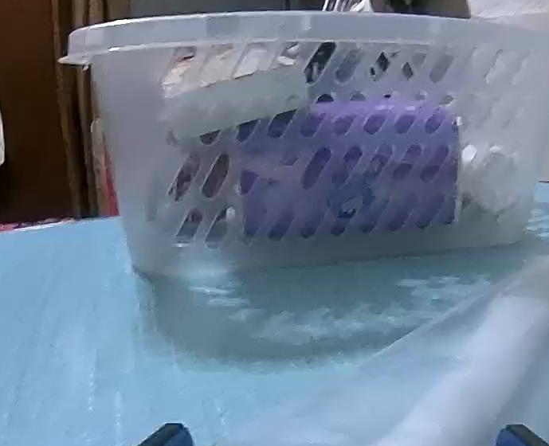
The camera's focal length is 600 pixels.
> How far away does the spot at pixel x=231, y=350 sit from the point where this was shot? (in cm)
23.0 centimetres.
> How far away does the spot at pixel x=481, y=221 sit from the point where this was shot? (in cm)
33.4 centimetres.
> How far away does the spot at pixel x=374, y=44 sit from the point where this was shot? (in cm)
28.0 centimetres.
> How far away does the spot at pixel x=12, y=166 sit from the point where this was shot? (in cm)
233.7 centimetres.
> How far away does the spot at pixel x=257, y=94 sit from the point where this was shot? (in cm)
28.4 centimetres.
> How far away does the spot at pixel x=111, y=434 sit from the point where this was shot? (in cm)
17.9 centimetres.
